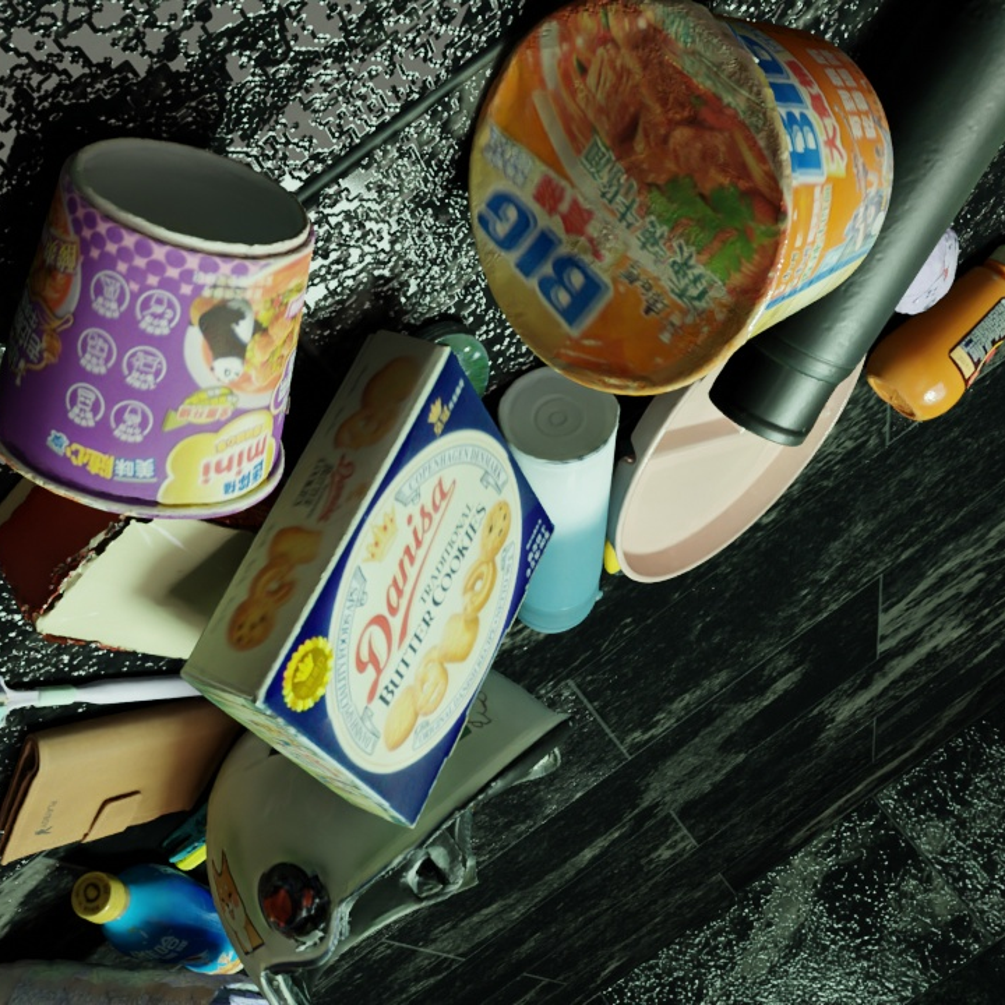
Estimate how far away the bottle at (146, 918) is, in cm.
90.7
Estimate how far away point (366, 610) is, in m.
0.59
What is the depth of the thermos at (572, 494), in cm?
76.4
